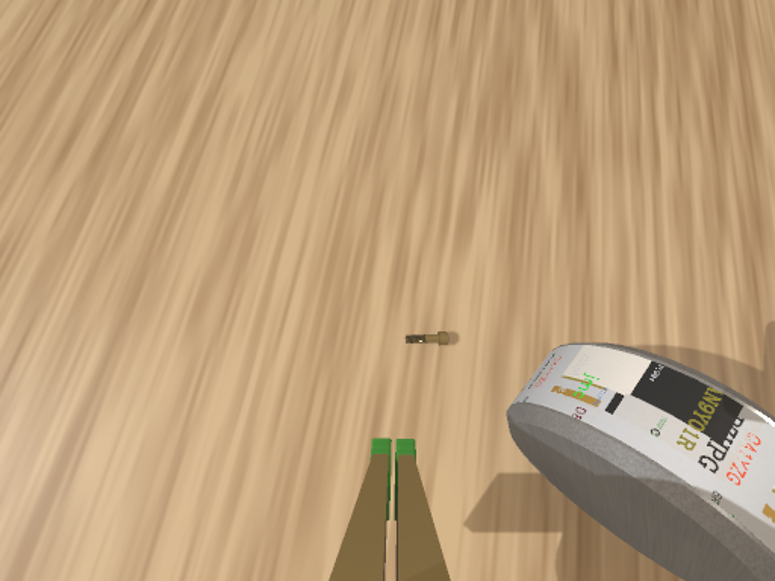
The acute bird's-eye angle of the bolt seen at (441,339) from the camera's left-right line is 2°.
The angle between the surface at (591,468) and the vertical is 0°.
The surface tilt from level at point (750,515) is 1°.
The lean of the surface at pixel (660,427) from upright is 58°.
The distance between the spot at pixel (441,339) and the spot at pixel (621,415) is 83 millimetres.
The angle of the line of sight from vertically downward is 19°.
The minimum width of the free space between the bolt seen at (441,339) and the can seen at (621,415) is 38 millimetres.
